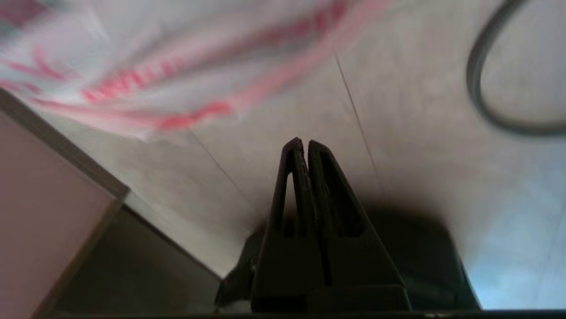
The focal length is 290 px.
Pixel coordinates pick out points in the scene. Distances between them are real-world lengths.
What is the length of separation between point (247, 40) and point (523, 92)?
385 millimetres

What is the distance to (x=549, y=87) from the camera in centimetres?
37.2

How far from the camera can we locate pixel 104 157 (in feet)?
2.23

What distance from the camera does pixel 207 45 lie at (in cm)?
43.1

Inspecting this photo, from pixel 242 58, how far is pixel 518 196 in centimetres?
54.8

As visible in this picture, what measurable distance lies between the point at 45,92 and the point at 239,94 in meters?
0.40

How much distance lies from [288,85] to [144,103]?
0.28m

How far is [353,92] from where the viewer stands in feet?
1.43

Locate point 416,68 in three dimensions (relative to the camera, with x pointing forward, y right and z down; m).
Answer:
(0.389, 0.183, -0.124)

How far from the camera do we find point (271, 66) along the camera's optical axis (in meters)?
0.43

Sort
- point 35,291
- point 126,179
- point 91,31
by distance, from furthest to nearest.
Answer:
1. point 126,179
2. point 35,291
3. point 91,31

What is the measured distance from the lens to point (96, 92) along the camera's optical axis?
539 mm

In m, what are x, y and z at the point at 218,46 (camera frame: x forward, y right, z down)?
(0.428, -0.096, -0.168)

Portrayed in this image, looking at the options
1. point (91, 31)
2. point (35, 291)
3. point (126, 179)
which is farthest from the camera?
point (126, 179)

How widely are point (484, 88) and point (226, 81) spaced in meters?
0.38

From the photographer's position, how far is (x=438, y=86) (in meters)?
0.40

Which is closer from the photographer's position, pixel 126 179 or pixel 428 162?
pixel 428 162

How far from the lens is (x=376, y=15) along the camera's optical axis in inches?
13.94

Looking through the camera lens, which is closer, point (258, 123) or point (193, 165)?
point (258, 123)

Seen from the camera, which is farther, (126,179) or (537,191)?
(126,179)

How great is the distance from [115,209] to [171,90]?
1.248 ft

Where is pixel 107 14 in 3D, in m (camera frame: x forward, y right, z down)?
(0.428, -0.262, -0.216)

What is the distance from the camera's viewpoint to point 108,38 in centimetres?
45.4
